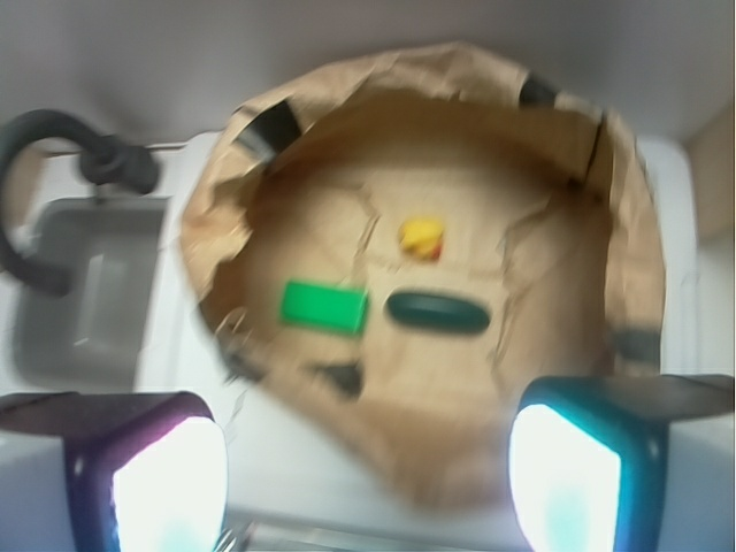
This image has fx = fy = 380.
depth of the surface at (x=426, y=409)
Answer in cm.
roughly 27 cm
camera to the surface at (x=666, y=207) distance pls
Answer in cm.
roughly 27 cm
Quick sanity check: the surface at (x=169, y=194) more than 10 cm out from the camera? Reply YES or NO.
YES
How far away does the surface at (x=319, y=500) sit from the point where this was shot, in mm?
roughly 268 mm
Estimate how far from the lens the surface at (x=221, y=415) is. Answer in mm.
roughly 288 mm
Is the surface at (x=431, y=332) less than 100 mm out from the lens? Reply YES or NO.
NO
